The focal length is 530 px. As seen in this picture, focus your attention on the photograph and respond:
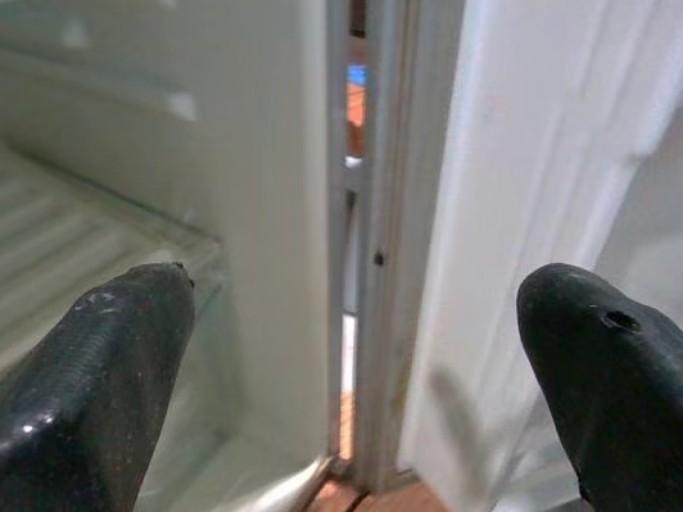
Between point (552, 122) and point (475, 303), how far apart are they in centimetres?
10.2

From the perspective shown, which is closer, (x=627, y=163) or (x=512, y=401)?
(x=627, y=163)

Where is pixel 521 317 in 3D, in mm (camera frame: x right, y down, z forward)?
(35, 12, 102)

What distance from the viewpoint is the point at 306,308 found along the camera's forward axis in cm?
34.2

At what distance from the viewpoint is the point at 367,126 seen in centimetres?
25.2

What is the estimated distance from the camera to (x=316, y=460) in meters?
0.468

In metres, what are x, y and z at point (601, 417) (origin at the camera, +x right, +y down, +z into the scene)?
(0.038, 0.024, 0.076)

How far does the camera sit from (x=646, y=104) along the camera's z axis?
0.168m

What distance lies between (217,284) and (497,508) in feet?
0.852

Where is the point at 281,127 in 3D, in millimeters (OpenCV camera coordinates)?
(-30, -64, 260)

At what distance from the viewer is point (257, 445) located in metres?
0.488

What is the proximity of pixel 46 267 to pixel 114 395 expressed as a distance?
30.6 centimetres

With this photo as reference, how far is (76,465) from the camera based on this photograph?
0.059 metres

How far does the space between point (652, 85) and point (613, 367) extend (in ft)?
0.414

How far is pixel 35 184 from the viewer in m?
0.401

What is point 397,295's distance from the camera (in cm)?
31.0

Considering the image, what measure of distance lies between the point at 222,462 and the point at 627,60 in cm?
45.4

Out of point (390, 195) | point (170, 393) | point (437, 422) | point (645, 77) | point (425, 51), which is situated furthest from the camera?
point (437, 422)

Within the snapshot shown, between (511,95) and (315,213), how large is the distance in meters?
0.129

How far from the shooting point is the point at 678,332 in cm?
7.3

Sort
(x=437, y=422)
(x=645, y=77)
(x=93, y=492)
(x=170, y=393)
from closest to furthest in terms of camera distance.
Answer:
(x=93, y=492) < (x=170, y=393) < (x=645, y=77) < (x=437, y=422)

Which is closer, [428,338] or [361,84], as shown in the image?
[361,84]
